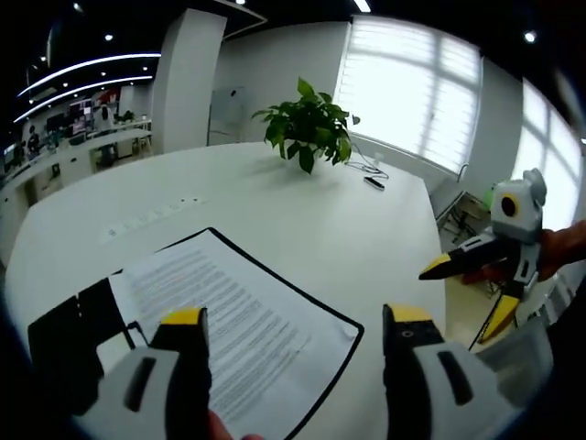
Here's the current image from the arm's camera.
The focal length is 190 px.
Question: Please tell me the depth of the surface at <201, 101> as seen from the camera. Answer in feet. Round it.
Answer: Approximately 7 feet.

Question: How far into the scene is the surface at <442, 202>, counting from the camera? Answer in feet. Round it.
Answer: I'd say 2 feet.

Question: Find the depth of the surface at <287, 63>. Answer in feet. Round it.
Answer: I'd estimate 7 feet.

